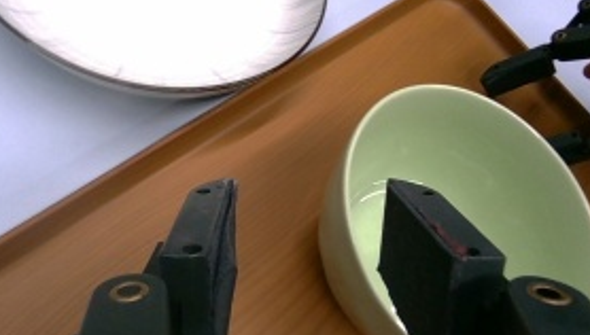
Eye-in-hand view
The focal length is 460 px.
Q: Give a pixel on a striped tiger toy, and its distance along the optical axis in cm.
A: Can't see any striped tiger toy
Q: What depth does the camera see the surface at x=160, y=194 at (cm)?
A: 24.3 centimeters
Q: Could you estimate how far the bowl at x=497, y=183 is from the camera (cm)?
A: 29.3 centimeters
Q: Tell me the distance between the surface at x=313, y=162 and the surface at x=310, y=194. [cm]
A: 2.2 centimeters
